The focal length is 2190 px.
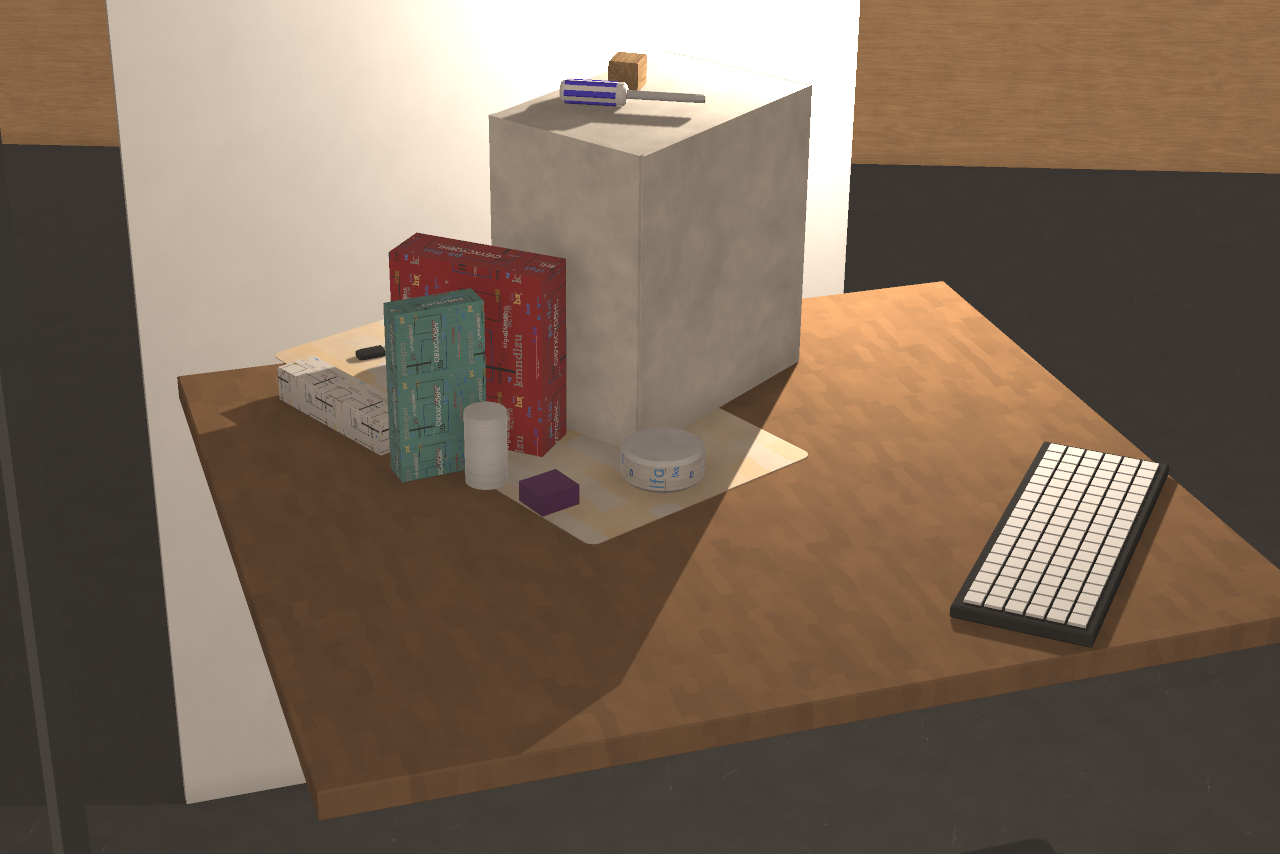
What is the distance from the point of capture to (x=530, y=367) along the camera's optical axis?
221.2 centimetres

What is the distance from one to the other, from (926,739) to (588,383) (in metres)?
1.159

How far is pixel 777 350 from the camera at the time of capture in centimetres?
242.6

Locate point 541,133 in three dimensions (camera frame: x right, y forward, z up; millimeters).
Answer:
(-98, 2188, 293)

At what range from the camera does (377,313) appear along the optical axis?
281.4 cm

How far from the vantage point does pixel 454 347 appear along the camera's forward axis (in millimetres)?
2160

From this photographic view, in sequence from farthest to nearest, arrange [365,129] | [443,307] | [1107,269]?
[1107,269]
[365,129]
[443,307]

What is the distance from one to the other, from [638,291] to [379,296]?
2.314ft

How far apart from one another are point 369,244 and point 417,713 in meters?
1.056

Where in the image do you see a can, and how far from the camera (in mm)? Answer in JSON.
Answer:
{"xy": [662, 459], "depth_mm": 2176}

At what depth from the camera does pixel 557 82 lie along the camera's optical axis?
9.040ft

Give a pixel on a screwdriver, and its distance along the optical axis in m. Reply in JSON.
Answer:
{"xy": [615, 93], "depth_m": 2.238}

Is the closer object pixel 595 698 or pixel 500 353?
pixel 595 698

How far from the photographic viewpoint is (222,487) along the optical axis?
2.189 metres

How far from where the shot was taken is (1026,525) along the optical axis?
6.918ft

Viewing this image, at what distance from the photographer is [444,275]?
220.7 centimetres

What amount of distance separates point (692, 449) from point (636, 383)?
93 mm

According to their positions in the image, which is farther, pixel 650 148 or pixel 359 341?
pixel 359 341

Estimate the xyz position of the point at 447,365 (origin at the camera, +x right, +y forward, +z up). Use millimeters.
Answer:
(-190, 2165, 61)
